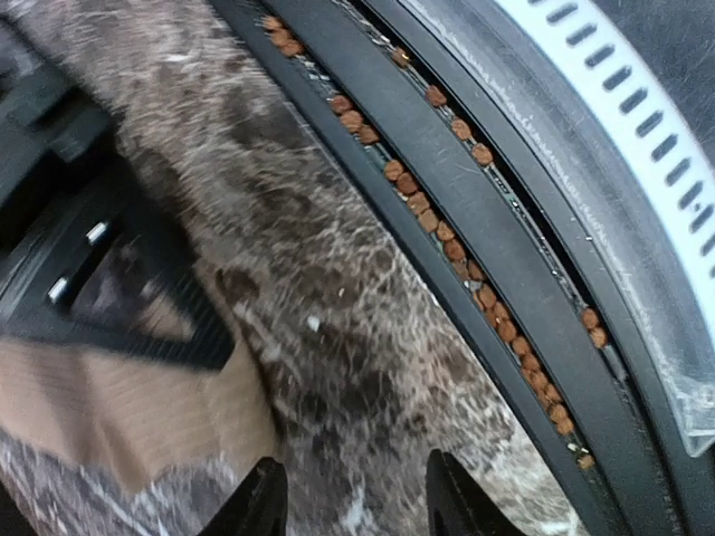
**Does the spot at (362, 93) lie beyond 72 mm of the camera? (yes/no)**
Yes.

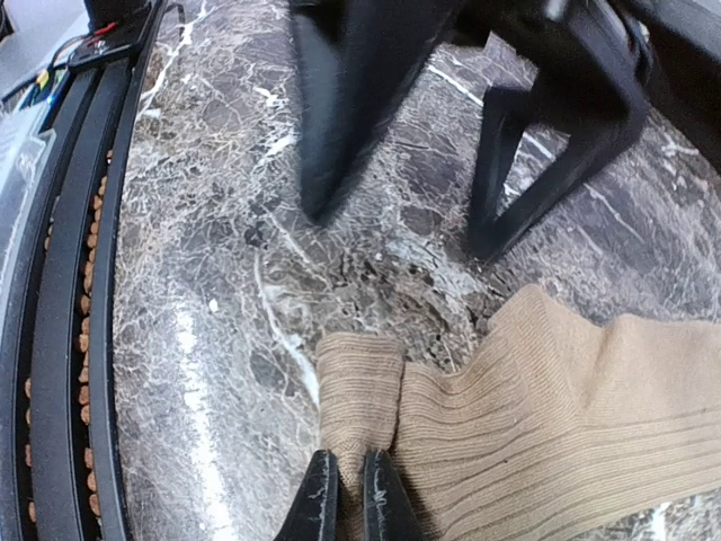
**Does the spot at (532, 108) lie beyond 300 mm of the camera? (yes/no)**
No.

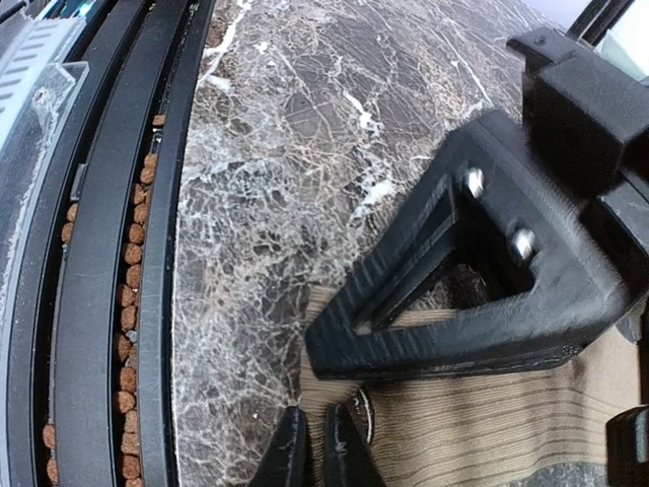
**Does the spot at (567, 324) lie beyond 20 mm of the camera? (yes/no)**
Yes.

